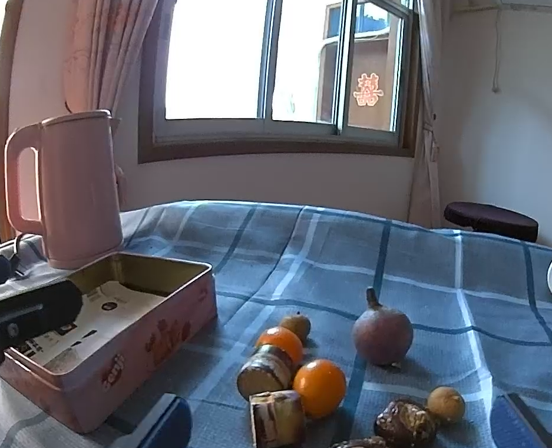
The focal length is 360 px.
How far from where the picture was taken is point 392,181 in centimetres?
230.0

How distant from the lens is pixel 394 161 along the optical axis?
2272mm

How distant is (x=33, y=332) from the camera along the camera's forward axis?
0.347 ft

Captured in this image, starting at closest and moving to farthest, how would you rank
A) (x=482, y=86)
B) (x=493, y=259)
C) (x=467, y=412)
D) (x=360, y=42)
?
(x=467, y=412), (x=493, y=259), (x=360, y=42), (x=482, y=86)

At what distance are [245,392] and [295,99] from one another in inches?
69.11

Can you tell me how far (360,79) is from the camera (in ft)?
6.893

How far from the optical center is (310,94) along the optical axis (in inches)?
73.22

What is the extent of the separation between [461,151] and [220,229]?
2409 millimetres

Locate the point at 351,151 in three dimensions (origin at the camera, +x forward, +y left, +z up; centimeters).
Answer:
(199.3, -41.6, 41.9)

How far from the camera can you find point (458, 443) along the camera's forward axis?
0.558 ft

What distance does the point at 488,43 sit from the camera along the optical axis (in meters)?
2.066

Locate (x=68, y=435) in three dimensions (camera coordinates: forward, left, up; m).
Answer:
(0.181, 0.147, -0.128)

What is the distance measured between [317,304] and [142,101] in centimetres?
112.9

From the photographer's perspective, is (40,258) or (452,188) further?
(452,188)

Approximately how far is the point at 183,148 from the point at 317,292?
3.655 feet

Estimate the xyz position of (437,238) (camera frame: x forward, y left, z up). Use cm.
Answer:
(46.0, -22.0, -1.4)

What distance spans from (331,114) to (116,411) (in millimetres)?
1969

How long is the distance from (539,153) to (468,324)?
91.32 inches

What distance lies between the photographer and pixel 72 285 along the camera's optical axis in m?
0.129

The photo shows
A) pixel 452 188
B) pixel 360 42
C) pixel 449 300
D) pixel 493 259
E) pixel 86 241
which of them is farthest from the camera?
pixel 452 188

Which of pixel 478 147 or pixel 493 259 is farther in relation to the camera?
pixel 478 147

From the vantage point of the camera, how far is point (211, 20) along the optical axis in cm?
137.4

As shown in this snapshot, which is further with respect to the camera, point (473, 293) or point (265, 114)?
point (265, 114)
